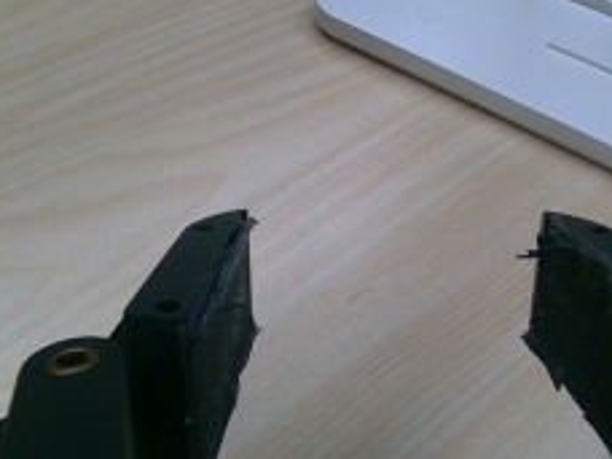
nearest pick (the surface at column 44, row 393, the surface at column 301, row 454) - the surface at column 44, row 393
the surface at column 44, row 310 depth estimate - 15.3 cm
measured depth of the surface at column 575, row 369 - 8.8 cm
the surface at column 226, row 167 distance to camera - 18.8 cm
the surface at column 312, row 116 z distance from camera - 20.6 cm
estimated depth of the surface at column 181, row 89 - 20.8 cm
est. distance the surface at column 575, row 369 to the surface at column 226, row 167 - 12.7 cm
